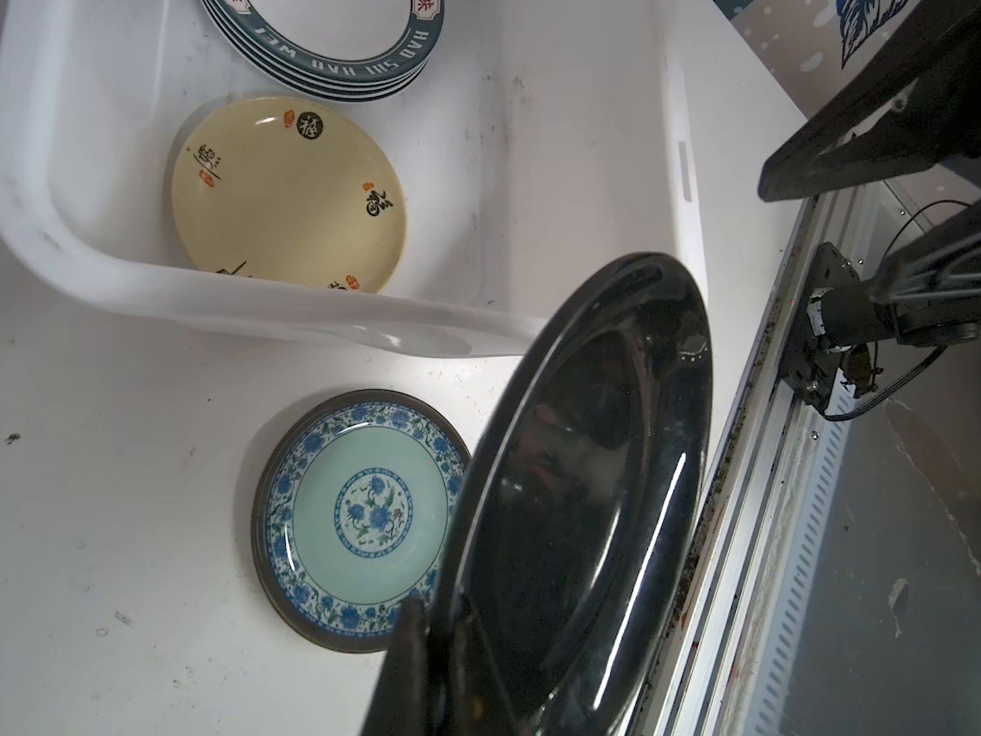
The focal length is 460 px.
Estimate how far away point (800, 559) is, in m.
0.455
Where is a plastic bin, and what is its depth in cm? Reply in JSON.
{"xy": [19, 191], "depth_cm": 14.3}
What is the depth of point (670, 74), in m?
0.276
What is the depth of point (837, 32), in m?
0.579
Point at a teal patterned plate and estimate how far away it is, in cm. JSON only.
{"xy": [364, 520], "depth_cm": 30.6}
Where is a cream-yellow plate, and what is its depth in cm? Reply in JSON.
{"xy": [289, 194], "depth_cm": 32.0}
